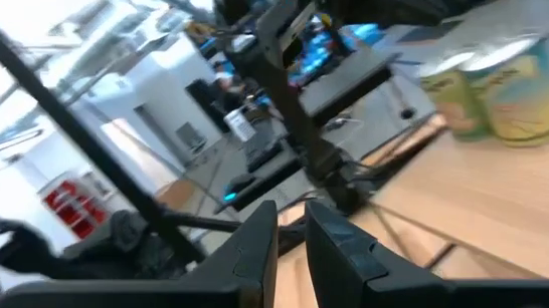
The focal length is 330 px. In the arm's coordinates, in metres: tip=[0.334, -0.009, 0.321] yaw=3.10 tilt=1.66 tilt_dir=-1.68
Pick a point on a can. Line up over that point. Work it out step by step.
Can: at (521, 90)
Going straight down, the gripper lands: below the image
Offset right in the image ≈ 0.208 m
Offset up in the image ≈ 0.209 m
Image right, in the arm's axes = (cos(yaw), sin(yaw)) = (cos(3.10), sin(3.10)) = (-0.999, 0.042)
Image up, in the arm's axes = (-sin(yaw), cos(yaw)) = (-0.042, -0.999)
Move = offset right × image right + offset up × image up = 0.208 × (-0.999, 0.042) + 0.209 × (-0.042, -0.999) = (-0.217, -0.200) m
New position = tip + move = (0.334, -0.009) + (-0.217, -0.200) = (0.117, -0.209) m
Length of the move = √((-0.217)² + (-0.200)²) = 0.295 m
Lined up already (within 0.02 m)? 0.295 ≥ 0.02, so no
